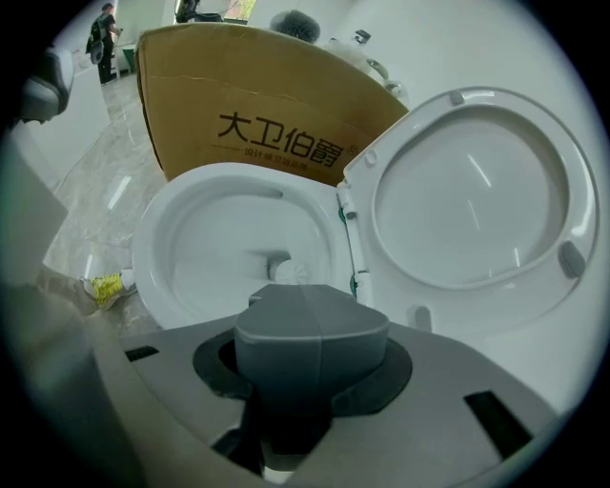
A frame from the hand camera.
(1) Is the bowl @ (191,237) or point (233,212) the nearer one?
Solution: bowl @ (191,237)
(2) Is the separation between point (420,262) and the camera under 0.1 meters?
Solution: no
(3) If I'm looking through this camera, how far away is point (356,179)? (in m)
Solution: 0.299
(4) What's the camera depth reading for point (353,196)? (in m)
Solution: 0.310
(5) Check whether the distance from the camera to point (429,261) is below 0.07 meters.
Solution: no
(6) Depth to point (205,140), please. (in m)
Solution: 0.301
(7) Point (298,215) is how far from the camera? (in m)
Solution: 0.386
